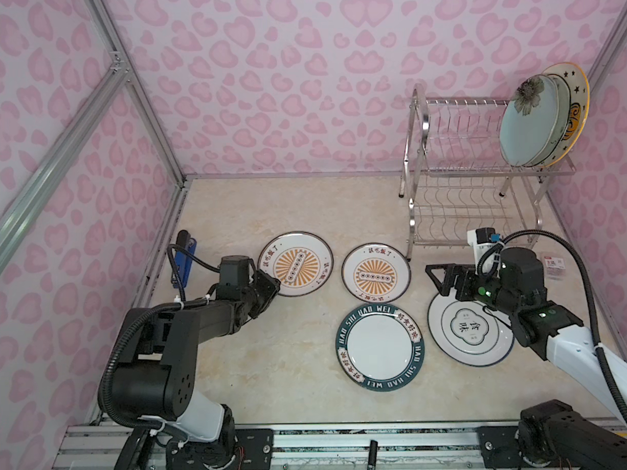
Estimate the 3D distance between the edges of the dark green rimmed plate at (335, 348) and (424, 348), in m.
0.200
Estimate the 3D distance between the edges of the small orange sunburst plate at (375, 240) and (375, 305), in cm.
17.8
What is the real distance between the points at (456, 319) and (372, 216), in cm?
36.9
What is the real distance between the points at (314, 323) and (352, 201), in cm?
40.2
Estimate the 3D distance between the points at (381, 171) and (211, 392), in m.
0.790
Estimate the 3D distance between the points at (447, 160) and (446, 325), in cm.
54.6
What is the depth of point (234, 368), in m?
0.848
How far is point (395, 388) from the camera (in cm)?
80.5
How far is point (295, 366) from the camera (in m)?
0.856
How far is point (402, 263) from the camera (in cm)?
101.6
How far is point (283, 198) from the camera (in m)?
1.195
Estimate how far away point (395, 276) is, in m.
0.993
